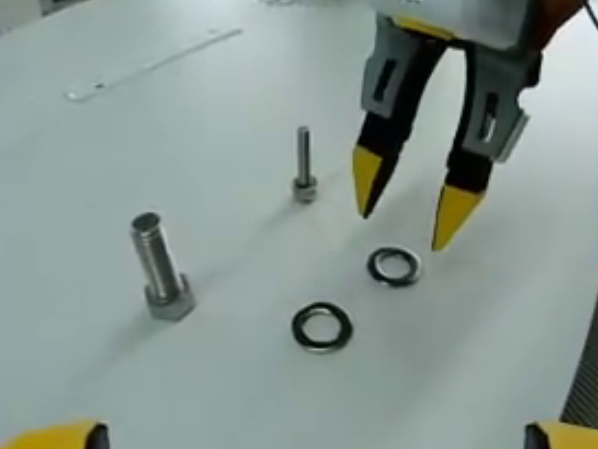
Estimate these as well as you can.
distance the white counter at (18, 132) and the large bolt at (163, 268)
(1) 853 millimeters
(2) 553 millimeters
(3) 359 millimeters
(3) 359 millimeters
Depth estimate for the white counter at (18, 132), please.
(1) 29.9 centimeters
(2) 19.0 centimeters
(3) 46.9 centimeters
(3) 46.9 centimeters
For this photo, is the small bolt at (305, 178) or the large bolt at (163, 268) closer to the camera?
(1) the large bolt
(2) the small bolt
(1) the large bolt
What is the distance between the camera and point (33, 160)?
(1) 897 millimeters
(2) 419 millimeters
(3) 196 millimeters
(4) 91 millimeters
(2) 419 millimeters
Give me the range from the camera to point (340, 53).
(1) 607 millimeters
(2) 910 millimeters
(1) 607 millimeters
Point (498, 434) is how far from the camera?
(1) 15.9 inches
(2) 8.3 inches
(2) 8.3 inches
